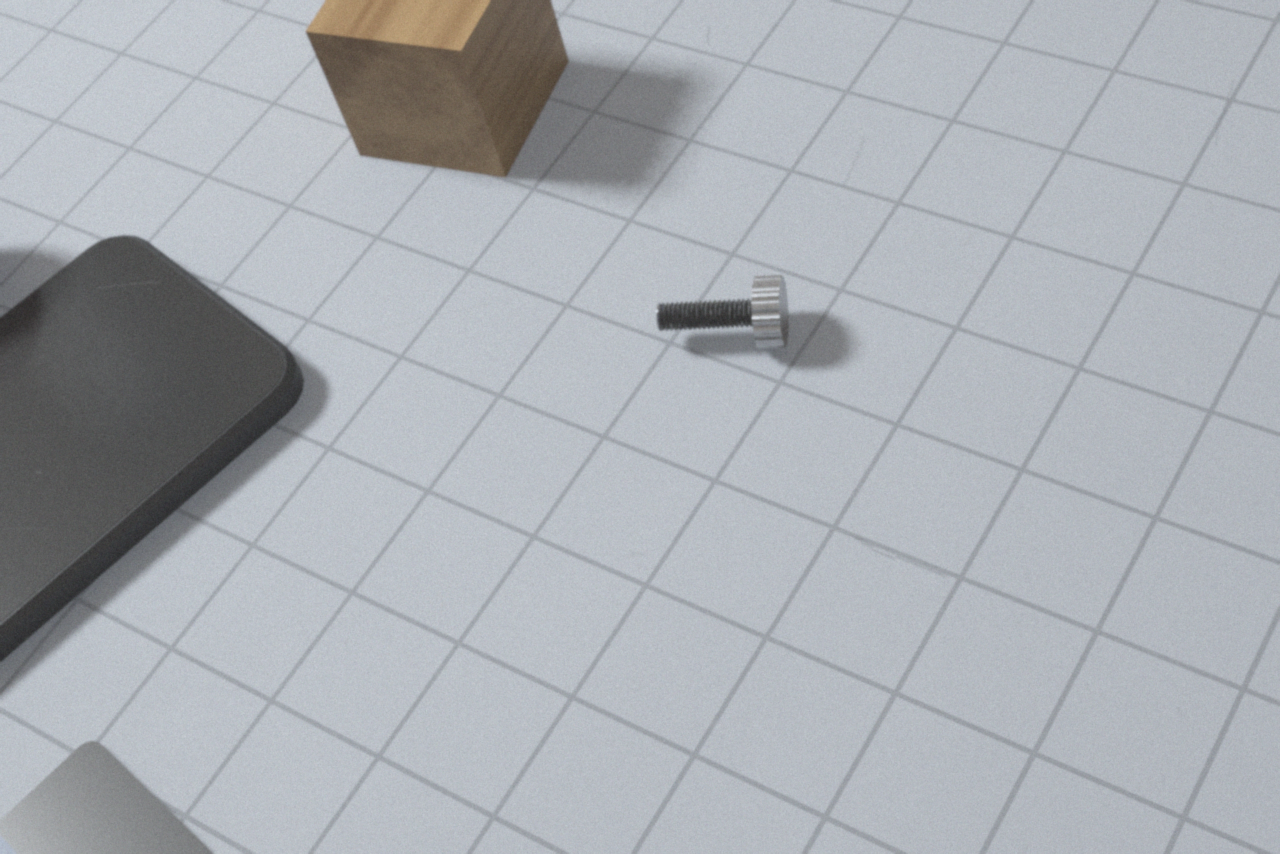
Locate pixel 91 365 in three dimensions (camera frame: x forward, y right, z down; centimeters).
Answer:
(38.9, -11.6, -1.3)

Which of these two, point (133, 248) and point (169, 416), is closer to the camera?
point (169, 416)

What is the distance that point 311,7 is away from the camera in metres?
0.46

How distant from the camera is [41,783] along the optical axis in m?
0.34

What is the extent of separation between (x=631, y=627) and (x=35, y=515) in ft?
0.41

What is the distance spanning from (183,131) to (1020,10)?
0.20m

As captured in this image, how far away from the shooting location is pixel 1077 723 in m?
0.31

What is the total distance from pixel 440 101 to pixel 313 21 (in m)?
0.03

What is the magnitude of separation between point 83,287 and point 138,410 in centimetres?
4.2

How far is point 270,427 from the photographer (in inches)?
14.87

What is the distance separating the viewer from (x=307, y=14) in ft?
1.51

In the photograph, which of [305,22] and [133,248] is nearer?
[133,248]

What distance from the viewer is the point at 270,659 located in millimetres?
346

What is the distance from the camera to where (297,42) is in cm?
45.3

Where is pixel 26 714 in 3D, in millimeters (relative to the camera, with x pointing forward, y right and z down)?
(349, -117, 55)

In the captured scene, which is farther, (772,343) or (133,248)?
(133,248)

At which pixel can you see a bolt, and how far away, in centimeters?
(736,313), 36.3 centimeters

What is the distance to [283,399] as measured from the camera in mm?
377
